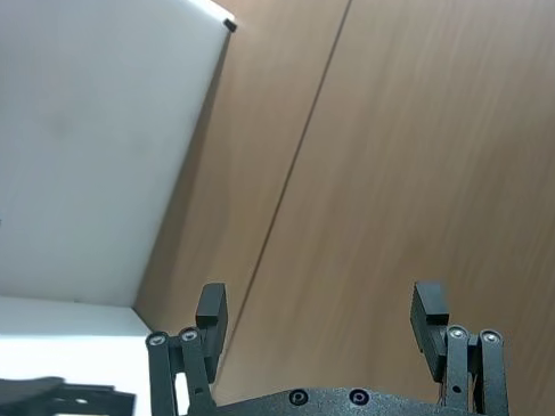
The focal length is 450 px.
Question: From the camera's point of view, is the spot at pixel (95, 47) or the spot at pixel (515, 402) farther away?
Answer: The spot at pixel (95, 47) is deeper.

Question: Who's farther from the camera here, the spot at pixel (277, 161) or the spot at pixel (192, 115)?
Answer: That's the spot at pixel (192, 115).

Question: When you look at this picture and think about how far things are from the camera, which would you say is nearer, the spot at pixel (508, 374) or the spot at pixel (141, 170)?
Answer: Closer: the spot at pixel (508, 374)

